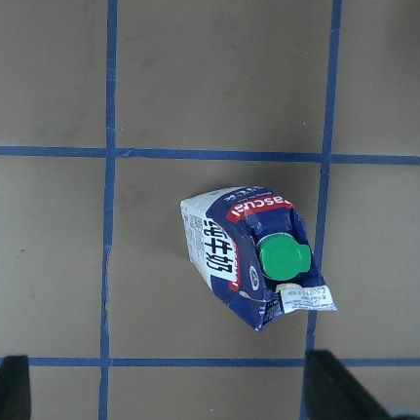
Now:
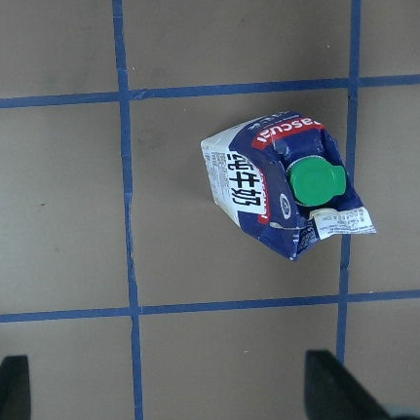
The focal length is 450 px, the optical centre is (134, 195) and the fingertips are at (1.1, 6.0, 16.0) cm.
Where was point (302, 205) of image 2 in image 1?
[269, 278]
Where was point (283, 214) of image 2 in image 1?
[251, 285]
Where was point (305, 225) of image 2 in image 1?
[271, 298]
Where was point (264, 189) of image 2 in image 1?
[236, 258]
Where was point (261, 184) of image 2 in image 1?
[233, 253]
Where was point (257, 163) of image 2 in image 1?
[231, 233]
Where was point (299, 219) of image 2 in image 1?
[266, 292]
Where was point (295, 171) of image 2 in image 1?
[265, 247]
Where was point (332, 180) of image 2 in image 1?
[298, 258]
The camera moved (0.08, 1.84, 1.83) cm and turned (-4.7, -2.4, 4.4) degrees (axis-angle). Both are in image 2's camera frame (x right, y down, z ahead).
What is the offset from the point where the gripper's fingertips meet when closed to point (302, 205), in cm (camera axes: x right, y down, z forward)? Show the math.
Same point in image 1: (269, 278)
Lens distortion: small
With the camera's turn undone = (269, 278) rotated by (4.7, 2.4, -4.4) degrees = (293, 230)
Shift in y = 230 − 205 = 25 px
Pixels from centre = 230 − 195 = 35 px
Depth = (focal length × move down − pixels from centre × move ahead) / shift = (450 × 1.84 − 35 × 1.83) / 25 = (828 − 64.05) / 25 = 763.95 / 25 = 30.6 cm
Right of the camera = (x − centre x) × depth / focal length = (302 − 134) × 30.6 / 450 = 11.4 cm
Down from the camera = (y − centre y) × depth / focal length = (205 − 195) × 30.6 / 450 = 0.7 cm
Offset = (right, down, depth) − fingertips = (11.4, 0.7, 30.6) − (1.1, 6.0, 16.0) = (10.3, -5.3, 14.6) cm
Would the fingertips close on that exact spot? no
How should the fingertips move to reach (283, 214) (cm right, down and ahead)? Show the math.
Same point in image 1: (251, 285)
Lens distortion: small
With the camera's turn undone = (251, 285) rotated by (4.7, 2.4, -4.4) degrees = (275, 238)
Shift in y = 238 − 214 = 24 px
Pixels from centre = 238 − 195 = 43 px
Depth = (focal length × move down − pixels from centre × move ahead) / shift = (450 × 1.84 − 43 × 1.83) / 24 = (828 − 78.69) / 24 = 749.31 / 24 = 31.2 cm
Right of the camera = (x − centre x) × depth / focal length = (283 − 134) × 31.2 / 450 = 10.3 cm
Down from the camera = (y − centre y) × depth / focal length = (214 − 195) × 31.2 / 450 = 1.3 cm
Offset = (right, down, depth) − fingertips = (10.3, 1.3, 31.2) − (1.1, 6.0, 16.0) = (9.2, -4.7, 15.2) cm
Would the fingertips close on that exact spot? no
